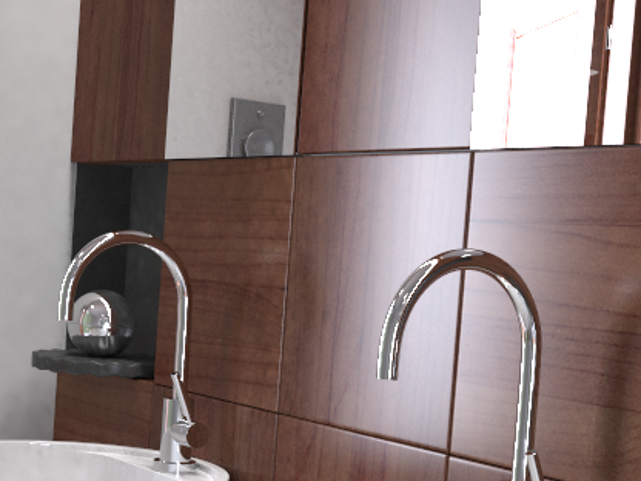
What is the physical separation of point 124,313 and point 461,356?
74 cm

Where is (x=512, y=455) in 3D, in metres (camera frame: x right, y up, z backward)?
(0.19, -0.21, -1.35)

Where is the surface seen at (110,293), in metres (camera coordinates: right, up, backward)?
(-0.31, -0.08, -2.03)

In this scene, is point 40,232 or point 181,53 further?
point 40,232

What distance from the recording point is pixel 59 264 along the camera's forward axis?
2185mm

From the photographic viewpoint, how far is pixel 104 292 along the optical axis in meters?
2.03

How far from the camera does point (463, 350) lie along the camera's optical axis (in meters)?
1.42

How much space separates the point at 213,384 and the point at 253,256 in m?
0.19

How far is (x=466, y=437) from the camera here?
1405mm

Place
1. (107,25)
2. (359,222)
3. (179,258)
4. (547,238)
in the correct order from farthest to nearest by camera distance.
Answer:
(107,25), (179,258), (359,222), (547,238)

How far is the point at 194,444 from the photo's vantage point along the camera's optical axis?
1.74 meters

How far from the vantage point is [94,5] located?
2.15m

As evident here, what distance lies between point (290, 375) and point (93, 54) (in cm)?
73

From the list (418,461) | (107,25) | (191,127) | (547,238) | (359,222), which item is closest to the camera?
(547,238)

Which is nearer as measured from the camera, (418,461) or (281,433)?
(418,461)

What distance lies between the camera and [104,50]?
2.12 m

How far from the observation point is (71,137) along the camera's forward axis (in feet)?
7.19

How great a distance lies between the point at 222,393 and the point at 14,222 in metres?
0.55

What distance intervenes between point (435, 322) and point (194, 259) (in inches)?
19.9

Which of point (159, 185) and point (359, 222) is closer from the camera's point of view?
point (359, 222)

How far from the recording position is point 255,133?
175 cm

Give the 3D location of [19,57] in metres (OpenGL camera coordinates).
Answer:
(-0.47, 0.28, -2.14)

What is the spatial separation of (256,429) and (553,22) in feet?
2.16
